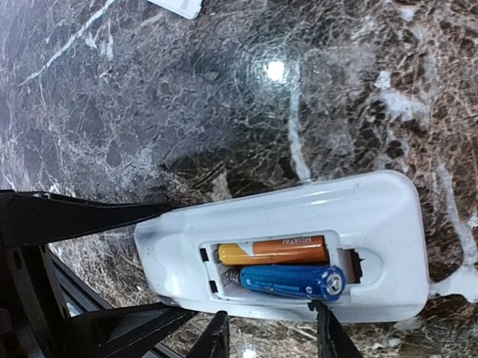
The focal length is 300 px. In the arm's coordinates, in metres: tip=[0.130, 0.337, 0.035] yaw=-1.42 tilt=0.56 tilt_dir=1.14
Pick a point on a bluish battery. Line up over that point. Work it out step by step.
Bluish battery: at (306, 282)
Going straight down, the gripper lands at: (281, 314)
Gap right in the picture ≈ 0.011 m
Gap up in the picture ≈ 0.020 m
Picture right, in the arm's axes = (cos(yaw), sin(yaw)) = (cos(-1.42), sin(-1.42)) = (0.150, -0.989)
Picture up, in the arm's axes = (-sin(yaw), cos(yaw)) = (0.989, 0.150)
Move = gap right · picture right + gap up · picture up = 0.011 · (0.150, -0.989) + 0.020 · (0.989, 0.150) = (0.021, -0.008) m
Target = tip + move = (0.130, 0.337) + (0.021, -0.008) = (0.151, 0.329) m
Length of the move = √(0.021² + (-0.008)²) = 0.022 m
Lined up before the move (within 0.02 m)? 0.022 ≥ 0.02, so no
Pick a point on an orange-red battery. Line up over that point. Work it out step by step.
Orange-red battery: at (300, 249)
Going straight down, the gripper lands at: (281, 314)
Gap right in the picture ≈ 0.007 m
Gap up in the picture ≈ 0.027 m
Picture right, in the arm's axes = (cos(yaw), sin(yaw)) = (cos(-1.42), sin(-1.42)) = (0.150, -0.989)
Picture up, in the arm's axes = (-sin(yaw), cos(yaw)) = (0.989, 0.150)
Move = gap right · picture right + gap up · picture up = 0.007 · (0.150, -0.989) + 0.027 · (0.989, 0.150) = (0.028, -0.003) m
Target = tip + move = (0.130, 0.337) + (0.028, -0.003) = (0.158, 0.334) m
Length of the move = √(0.028² + (-0.003)²) = 0.028 m
Lined up before the move (within 0.02 m)? 0.028 ≥ 0.02, so no
